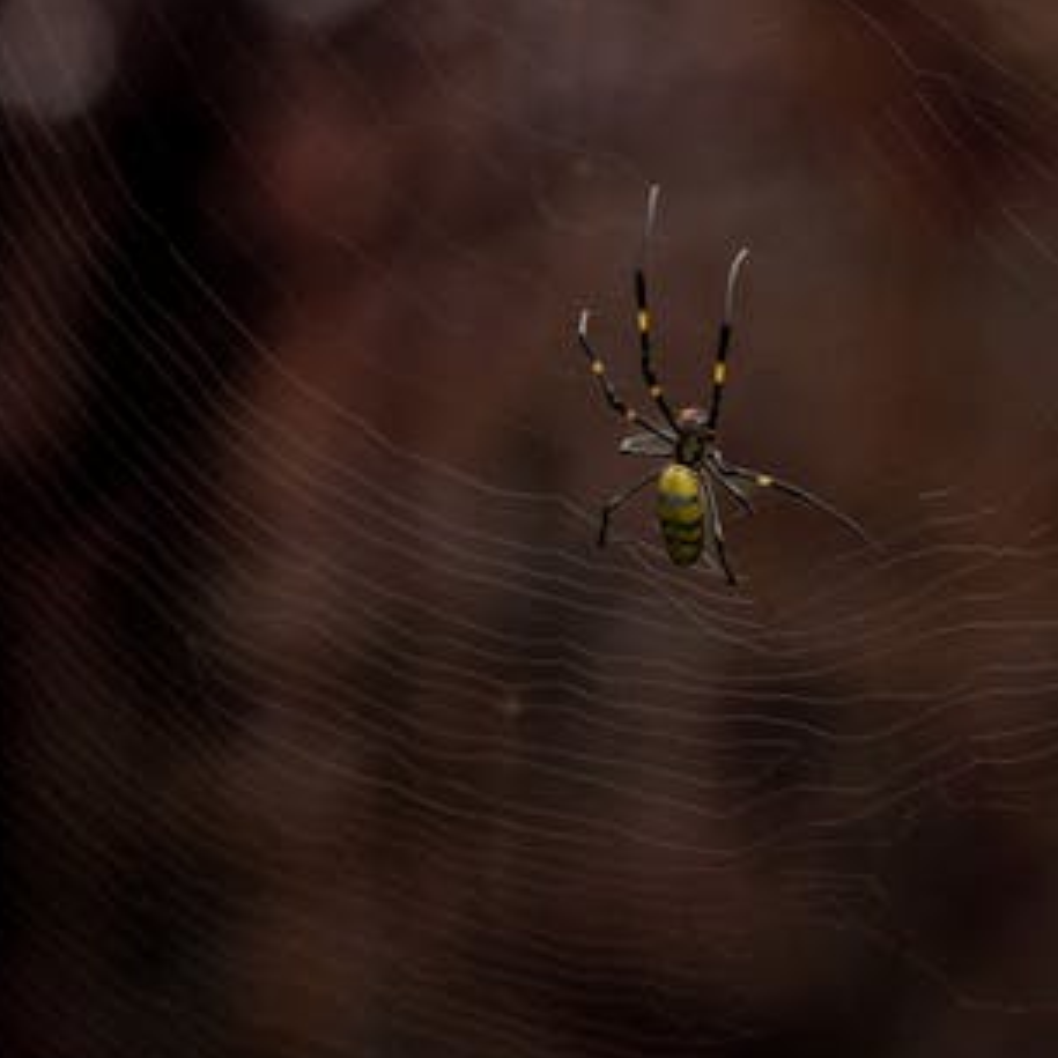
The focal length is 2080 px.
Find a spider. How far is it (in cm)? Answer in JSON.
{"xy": [685, 442], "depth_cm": 28.5}
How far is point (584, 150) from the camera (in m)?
0.27
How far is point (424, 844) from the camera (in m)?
0.29
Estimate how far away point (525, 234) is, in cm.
28.0
